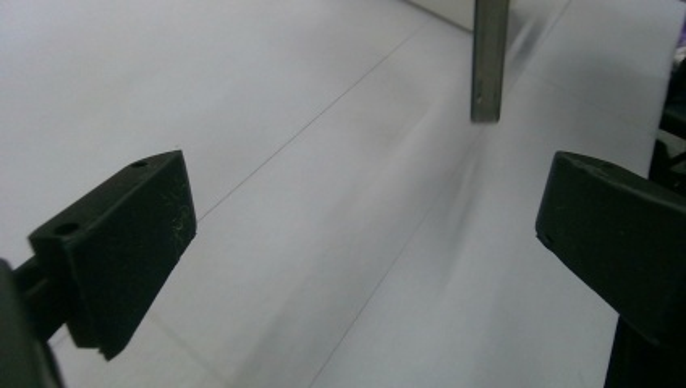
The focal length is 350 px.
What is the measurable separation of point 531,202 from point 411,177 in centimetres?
7.5

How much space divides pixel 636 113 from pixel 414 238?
227 millimetres

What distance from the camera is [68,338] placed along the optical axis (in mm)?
145

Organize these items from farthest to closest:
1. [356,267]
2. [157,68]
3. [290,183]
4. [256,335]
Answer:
[157,68] > [290,183] > [356,267] > [256,335]

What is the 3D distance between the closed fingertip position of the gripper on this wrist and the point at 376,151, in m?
0.116

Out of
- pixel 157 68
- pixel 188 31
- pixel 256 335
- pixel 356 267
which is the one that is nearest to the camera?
pixel 256 335

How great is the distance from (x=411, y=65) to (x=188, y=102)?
0.538 ft

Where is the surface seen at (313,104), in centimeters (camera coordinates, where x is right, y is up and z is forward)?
(-2.0, 6.1, 23.7)

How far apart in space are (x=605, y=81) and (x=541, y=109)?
0.278 ft

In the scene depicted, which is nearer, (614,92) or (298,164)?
(298,164)

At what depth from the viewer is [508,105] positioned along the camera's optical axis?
259mm

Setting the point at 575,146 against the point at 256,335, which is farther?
the point at 575,146

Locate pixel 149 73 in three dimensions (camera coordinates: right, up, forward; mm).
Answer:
(-130, 81, 234)

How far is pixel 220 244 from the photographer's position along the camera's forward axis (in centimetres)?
17.5

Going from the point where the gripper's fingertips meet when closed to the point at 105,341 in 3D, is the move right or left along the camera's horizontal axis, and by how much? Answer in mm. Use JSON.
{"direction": "left", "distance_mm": 46}

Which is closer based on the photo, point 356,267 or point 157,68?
point 356,267

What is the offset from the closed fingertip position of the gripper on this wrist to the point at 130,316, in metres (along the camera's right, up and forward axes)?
(-0.045, -0.028, -0.041)

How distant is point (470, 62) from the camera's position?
281 mm

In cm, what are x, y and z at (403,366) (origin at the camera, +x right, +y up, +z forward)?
(2.7, -7.6, 15.5)

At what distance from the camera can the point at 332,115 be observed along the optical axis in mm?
232

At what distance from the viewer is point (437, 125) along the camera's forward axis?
238 millimetres

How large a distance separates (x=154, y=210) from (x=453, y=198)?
0.557ft

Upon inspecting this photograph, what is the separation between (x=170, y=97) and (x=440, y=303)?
20.3 cm

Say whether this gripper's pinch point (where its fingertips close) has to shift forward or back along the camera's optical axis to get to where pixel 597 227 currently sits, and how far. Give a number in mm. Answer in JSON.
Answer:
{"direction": "back", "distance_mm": 35}

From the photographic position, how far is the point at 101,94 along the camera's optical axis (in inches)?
8.60

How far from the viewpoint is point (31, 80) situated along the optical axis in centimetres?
21.8

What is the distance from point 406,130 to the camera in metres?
0.233
